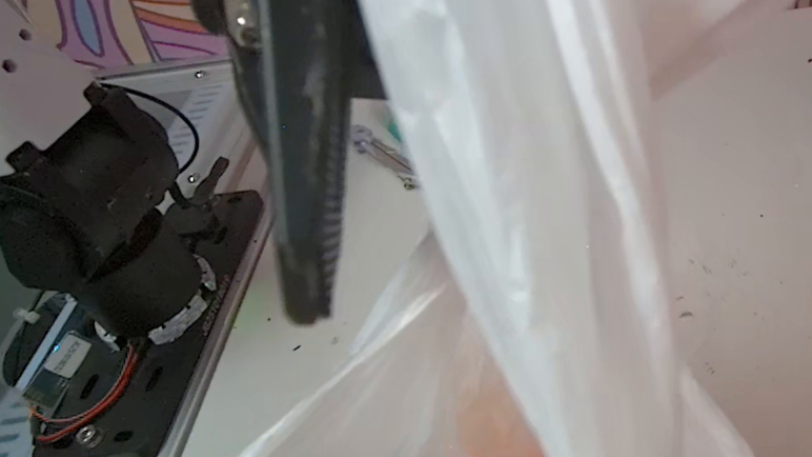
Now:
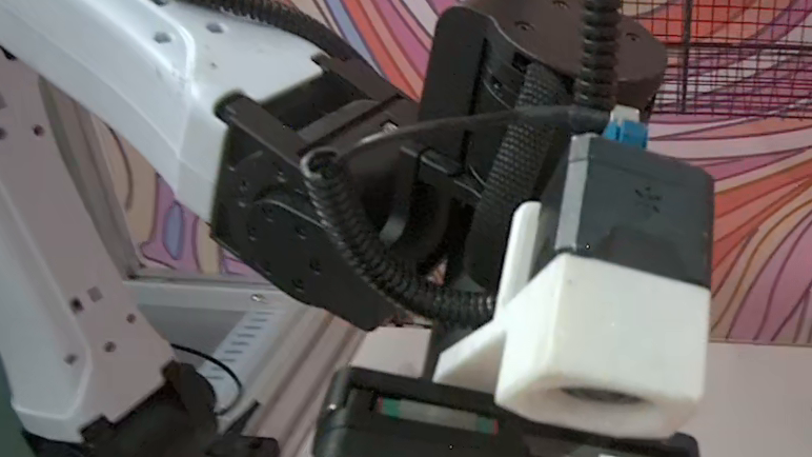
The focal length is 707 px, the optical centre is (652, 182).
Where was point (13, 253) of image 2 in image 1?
out of view
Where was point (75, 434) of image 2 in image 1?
[2, 164]
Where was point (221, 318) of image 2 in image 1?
[168, 102]
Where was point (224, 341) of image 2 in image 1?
[177, 121]
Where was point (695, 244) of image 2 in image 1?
moved
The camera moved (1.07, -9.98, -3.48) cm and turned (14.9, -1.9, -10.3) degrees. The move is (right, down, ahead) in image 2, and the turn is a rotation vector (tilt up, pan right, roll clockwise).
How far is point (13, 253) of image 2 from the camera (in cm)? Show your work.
Match in image 1: out of view, so can't triangulate
Depth ≈ 34.8 cm
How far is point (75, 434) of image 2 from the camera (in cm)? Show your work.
Match in image 1: (2, 164)
Lens distortion: small, but non-square pixels can throw off triangulation
Depth ≈ 38.2 cm
